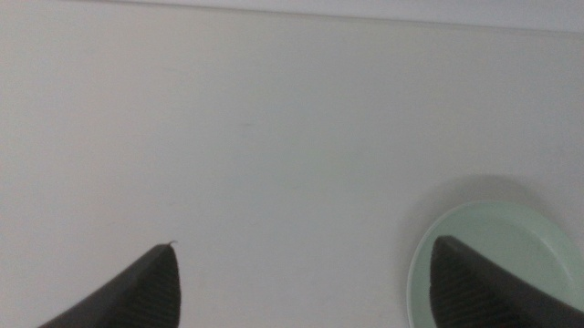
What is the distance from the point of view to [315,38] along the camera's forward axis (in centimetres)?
42.7

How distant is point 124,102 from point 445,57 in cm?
33.0

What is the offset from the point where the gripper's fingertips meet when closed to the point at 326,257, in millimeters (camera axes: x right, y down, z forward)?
(24, 56, 262)

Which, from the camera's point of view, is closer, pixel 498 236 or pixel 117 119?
pixel 117 119

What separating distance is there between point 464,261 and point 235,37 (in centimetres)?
36.3

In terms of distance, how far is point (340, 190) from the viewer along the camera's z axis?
1.302ft

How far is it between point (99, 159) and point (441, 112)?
335 millimetres

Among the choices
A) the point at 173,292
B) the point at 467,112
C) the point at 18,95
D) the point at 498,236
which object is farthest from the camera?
the point at 467,112

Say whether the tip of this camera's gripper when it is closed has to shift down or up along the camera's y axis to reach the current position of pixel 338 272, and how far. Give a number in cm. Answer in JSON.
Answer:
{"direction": "down", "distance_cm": 7.0}

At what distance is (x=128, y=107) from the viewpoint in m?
0.379

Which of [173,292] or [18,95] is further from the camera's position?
[18,95]

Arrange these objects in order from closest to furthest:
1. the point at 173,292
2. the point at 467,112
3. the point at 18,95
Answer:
the point at 173,292 < the point at 18,95 < the point at 467,112

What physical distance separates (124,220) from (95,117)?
3.87 inches

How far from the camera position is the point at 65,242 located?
346 millimetres

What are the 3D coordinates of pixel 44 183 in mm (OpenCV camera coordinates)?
(-215, 15, 353)

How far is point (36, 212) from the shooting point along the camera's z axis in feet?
1.141

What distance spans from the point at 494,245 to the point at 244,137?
10.41 inches

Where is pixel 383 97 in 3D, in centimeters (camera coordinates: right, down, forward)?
(9.0, -7.0, 42.5)

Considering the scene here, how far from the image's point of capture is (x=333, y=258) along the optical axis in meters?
0.382

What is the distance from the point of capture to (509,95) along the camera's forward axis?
0.448m

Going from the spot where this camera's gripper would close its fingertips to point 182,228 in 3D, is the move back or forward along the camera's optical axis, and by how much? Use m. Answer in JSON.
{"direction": "forward", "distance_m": 0.244}

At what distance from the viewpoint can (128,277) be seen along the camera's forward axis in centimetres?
9.4

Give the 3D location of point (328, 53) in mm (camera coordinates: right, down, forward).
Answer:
(33, -117, 426)

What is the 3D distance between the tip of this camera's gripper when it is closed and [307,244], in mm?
265

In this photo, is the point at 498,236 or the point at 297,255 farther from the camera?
the point at 498,236

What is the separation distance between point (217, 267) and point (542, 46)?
0.426 meters

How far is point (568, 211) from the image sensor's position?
16.92 inches
